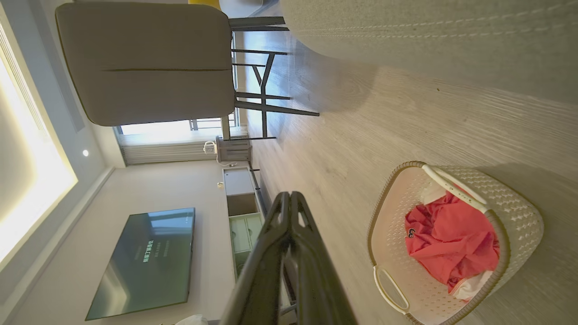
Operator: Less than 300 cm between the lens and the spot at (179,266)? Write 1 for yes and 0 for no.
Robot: 1
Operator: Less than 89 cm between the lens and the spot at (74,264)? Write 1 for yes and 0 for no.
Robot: 0
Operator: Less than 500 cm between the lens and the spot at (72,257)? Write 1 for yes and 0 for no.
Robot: 1
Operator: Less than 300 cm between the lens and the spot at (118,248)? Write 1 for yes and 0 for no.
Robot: 1
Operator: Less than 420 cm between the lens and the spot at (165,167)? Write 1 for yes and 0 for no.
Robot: 1
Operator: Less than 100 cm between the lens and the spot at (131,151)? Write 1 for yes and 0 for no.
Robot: 0
